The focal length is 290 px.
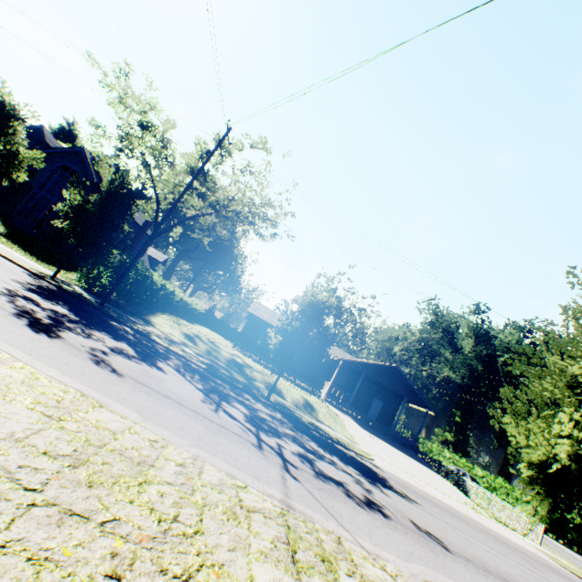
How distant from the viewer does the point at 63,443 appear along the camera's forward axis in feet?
10.8

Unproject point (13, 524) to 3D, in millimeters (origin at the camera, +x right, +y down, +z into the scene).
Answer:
(-2071, 1747, 2188)

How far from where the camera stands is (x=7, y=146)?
1475 cm

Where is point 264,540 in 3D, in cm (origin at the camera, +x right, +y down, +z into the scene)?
(-33, 305, 358)

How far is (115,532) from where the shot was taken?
259 cm

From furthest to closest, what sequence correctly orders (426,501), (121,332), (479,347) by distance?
(479,347), (426,501), (121,332)

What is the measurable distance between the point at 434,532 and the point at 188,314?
1445 inches

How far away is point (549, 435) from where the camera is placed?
5.53m

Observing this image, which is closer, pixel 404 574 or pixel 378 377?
pixel 404 574

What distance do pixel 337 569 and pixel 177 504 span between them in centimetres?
234

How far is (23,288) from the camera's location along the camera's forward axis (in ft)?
31.1

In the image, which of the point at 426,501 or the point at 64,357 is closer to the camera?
the point at 64,357

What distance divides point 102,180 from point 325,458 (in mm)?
29923

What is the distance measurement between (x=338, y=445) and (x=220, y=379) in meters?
6.38

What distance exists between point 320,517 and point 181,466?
275 centimetres

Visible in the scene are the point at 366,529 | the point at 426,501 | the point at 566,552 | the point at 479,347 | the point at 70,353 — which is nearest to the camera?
the point at 366,529

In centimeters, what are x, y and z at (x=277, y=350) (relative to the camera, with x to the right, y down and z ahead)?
(-69, 311, 1530)

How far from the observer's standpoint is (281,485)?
5593 millimetres

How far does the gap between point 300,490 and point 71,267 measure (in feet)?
75.1

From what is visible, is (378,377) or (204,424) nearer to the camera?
(204,424)

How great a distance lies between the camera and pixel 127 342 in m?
10.3

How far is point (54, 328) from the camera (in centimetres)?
721

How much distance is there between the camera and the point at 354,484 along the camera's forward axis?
8.59 metres
